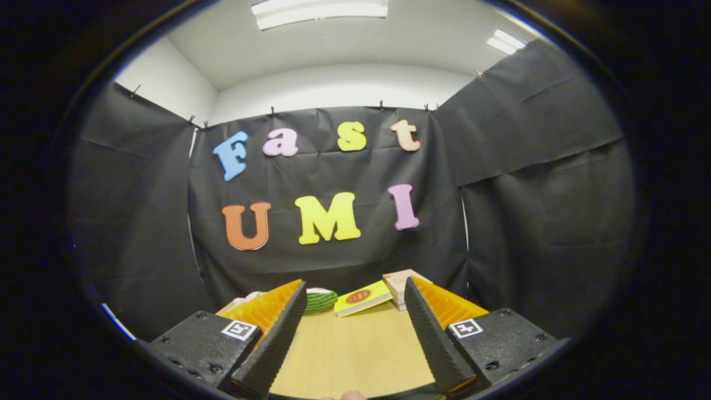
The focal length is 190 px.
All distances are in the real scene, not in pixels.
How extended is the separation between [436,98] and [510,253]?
1605 millimetres

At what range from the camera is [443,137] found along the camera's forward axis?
125.4 cm

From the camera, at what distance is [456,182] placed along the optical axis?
118.5 centimetres

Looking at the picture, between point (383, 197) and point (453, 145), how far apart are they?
0.67m

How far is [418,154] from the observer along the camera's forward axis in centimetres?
122.1

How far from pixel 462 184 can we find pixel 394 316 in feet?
3.29

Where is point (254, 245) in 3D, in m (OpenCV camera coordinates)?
(-0.583, 0.298, 0.969)

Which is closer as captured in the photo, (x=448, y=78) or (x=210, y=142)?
(x=210, y=142)

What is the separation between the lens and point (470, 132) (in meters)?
0.98

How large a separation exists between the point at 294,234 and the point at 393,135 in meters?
0.98

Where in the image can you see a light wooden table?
(349, 357)

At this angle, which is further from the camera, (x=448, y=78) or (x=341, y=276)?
(x=448, y=78)

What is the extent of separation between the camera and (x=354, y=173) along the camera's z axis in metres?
1.16

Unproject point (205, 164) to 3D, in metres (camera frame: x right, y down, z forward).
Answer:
(-1.030, -0.293, 0.981)

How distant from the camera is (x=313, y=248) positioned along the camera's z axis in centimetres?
102.1

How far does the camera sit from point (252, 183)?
1.04 m

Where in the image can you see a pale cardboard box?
(401,284)

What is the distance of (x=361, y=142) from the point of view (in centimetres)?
120.4
